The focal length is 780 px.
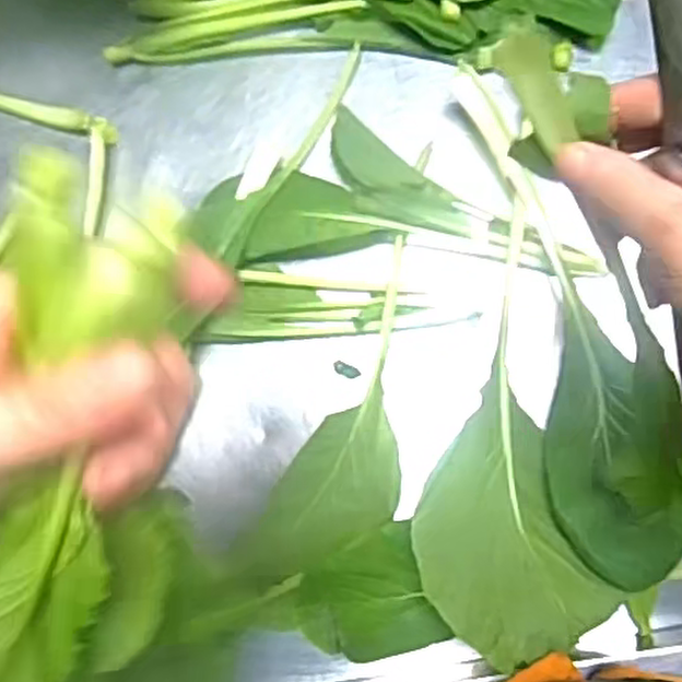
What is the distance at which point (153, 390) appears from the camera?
206 mm

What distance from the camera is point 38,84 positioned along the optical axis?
0.567 m

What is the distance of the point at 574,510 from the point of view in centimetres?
45.4

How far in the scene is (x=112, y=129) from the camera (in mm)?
542

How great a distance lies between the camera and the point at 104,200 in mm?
537

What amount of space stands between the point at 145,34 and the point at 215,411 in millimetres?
252

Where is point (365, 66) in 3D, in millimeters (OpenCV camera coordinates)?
(18, -178, 530)

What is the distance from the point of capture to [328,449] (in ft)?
1.574

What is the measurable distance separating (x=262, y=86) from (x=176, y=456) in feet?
0.816

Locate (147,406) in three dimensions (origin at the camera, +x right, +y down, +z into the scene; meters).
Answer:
(-0.049, 0.017, 0.206)

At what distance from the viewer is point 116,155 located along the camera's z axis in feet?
1.786

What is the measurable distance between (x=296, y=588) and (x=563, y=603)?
6.29 inches

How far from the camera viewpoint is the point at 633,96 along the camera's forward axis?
0.874ft

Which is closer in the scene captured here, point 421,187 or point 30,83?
point 421,187

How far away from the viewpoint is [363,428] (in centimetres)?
47.1

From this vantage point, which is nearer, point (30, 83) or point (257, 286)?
point (257, 286)

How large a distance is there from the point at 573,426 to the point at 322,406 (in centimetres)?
15.7

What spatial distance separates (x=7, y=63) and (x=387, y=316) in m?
0.321

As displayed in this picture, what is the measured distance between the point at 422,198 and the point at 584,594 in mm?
254

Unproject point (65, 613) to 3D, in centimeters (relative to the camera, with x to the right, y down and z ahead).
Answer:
(-7.9, 7.9, 22.8)
